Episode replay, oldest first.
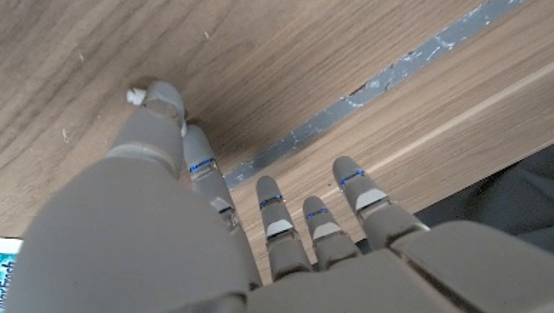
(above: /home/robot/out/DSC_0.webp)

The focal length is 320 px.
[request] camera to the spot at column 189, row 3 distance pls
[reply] 13.0 cm
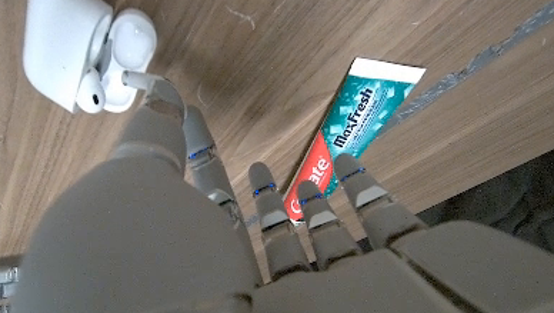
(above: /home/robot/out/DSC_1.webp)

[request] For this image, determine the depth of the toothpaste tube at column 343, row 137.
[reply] 26.7 cm
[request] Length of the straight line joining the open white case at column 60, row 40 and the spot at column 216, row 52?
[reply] 8.2 cm
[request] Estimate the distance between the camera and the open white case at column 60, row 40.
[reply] 13.5 cm
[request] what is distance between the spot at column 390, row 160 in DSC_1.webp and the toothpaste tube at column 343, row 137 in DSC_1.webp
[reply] 11.8 cm
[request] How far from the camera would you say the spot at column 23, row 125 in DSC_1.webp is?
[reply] 18.7 cm
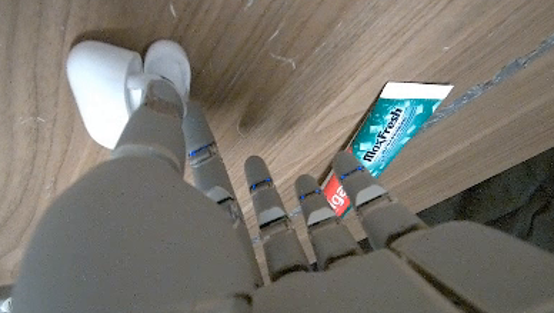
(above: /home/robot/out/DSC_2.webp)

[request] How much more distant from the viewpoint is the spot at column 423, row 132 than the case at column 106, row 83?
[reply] 18.8 cm
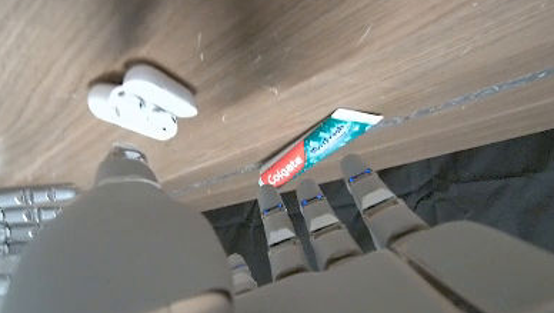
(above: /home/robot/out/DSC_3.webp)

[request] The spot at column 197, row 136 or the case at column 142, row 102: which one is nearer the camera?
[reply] the case at column 142, row 102
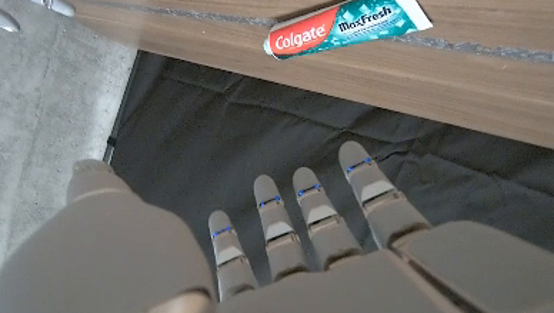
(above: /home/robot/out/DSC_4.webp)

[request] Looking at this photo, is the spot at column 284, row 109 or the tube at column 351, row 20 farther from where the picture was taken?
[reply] the spot at column 284, row 109
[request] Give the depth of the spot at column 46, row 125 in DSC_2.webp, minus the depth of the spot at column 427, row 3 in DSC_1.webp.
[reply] -4.7 cm
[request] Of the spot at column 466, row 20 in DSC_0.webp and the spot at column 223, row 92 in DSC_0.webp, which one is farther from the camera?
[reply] the spot at column 466, row 20 in DSC_0.webp
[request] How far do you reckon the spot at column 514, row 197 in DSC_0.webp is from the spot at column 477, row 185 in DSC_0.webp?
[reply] 4.0 cm
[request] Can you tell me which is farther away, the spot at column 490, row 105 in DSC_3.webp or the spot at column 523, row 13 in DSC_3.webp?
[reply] the spot at column 490, row 105 in DSC_3.webp
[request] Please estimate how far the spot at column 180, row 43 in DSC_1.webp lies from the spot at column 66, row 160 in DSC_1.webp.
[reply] 12.9 cm
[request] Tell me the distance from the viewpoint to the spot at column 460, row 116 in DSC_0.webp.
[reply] 28.7 cm
